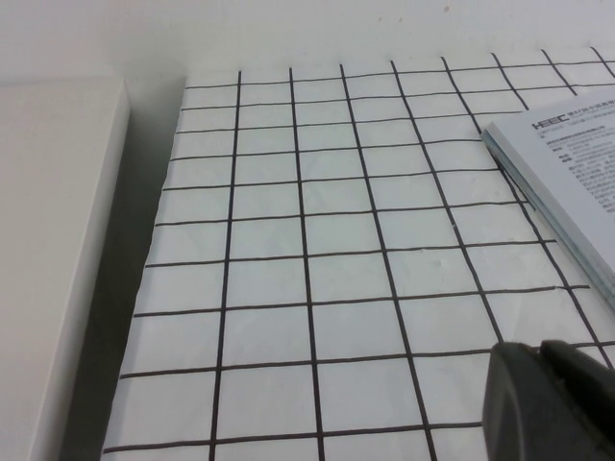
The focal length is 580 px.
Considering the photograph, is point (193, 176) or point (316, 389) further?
point (193, 176)

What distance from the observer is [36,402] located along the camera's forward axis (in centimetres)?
18.6

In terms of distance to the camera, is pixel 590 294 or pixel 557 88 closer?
pixel 590 294

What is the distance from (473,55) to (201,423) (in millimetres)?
262

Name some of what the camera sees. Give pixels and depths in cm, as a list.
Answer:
- white box (58, 241): 23.7 cm

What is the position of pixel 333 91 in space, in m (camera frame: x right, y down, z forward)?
(0.017, -0.081, 0.322)

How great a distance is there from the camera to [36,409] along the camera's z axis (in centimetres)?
18.4

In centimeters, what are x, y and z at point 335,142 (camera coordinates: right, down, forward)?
(1.6, -4.9, 29.3)

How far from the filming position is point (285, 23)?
0.32 meters

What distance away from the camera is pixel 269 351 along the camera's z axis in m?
0.21

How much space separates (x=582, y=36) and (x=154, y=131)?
0.26 m

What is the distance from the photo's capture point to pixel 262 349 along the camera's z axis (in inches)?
8.21

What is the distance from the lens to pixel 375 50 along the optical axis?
1.098 feet

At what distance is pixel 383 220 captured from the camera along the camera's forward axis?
0.840ft

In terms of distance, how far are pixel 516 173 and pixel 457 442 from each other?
14.0cm

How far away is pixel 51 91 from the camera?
1.046 ft

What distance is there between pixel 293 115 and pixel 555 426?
0.25 metres
